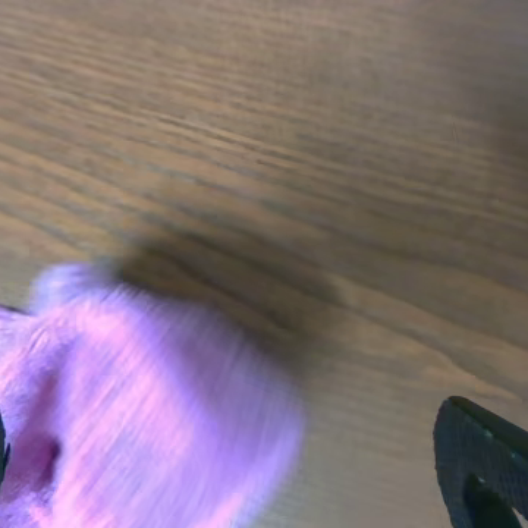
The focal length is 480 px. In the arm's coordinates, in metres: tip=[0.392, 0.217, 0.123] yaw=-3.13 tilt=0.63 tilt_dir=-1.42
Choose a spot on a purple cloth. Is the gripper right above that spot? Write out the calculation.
Purple cloth: at (140, 395)
Spot straight below the gripper: (241, 391)
Gap right in the picture ≈ -0.048 m
Gap up in the picture ≈ -0.002 m
Picture right, in the arm's axes = (cos(yaw), sin(yaw)) = (cos(-3.13), sin(-3.13)) = (-1.000, -0.012)
Picture up, in the arm's axes = (-sin(yaw), cos(yaw)) = (0.012, -1.000)
Move = gap right · picture right + gap up · picture up = -0.048 · (-1.000, -0.012) + (-0.002) · (0.012, -1.000) = (0.048, 0.003) m
New position = tip + move = (0.392, 0.217) + (0.048, 0.003) = (0.440, 0.220) m
Distance to move = √(0.048² + 0.003²) = 0.048 m
Lined up (within 0.02 m)? 0.048 ≥ 0.02, so no
